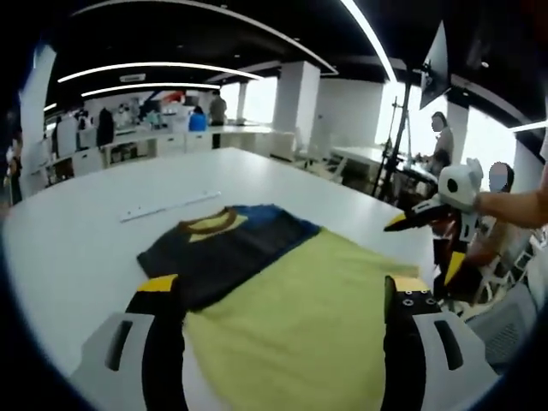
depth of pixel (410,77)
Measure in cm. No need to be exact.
57 cm
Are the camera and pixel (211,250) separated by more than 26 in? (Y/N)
N
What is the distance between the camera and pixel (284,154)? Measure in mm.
3535 mm
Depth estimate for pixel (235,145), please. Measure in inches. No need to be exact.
124 in
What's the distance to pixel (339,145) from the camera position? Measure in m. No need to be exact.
2.55 m
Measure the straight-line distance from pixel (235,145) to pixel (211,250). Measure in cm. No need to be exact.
315 cm
